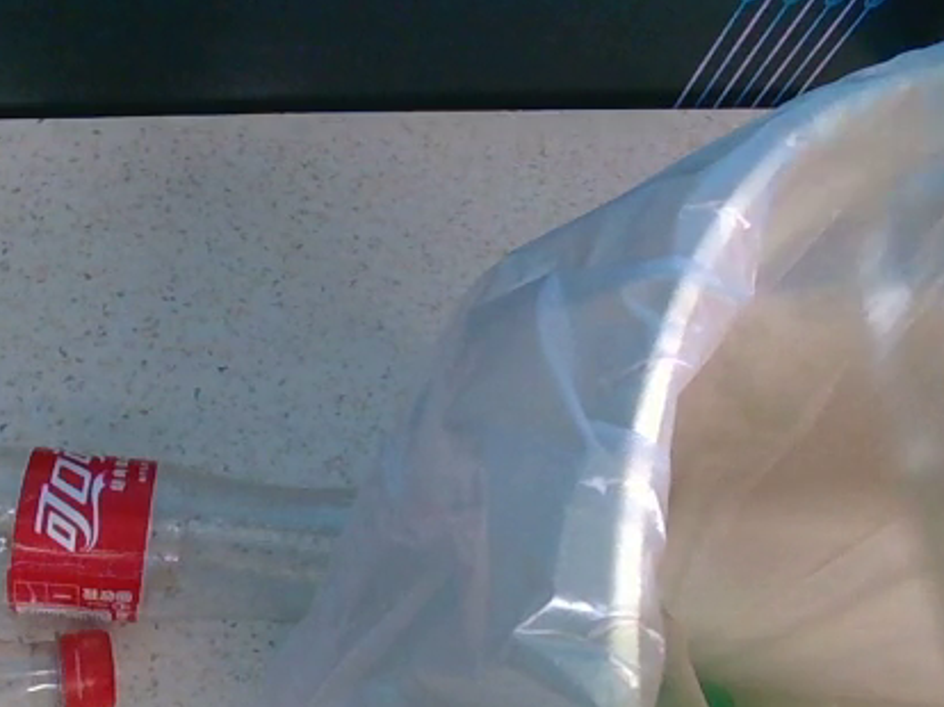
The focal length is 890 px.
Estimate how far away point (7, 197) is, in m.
0.437
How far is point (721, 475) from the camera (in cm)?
25.9
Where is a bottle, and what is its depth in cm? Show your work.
Location: (44, 532)
Edges: (52, 612), (65, 453)
Apparent size = sqrt((65 - 52)^2 + (612 - 453)^2) = 160 px
Physical size ≈ 5.7 cm
Depth = focal length * physical size / apparent size = 890 * 5.7 / 160 = 31.7 cm
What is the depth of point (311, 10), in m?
0.466
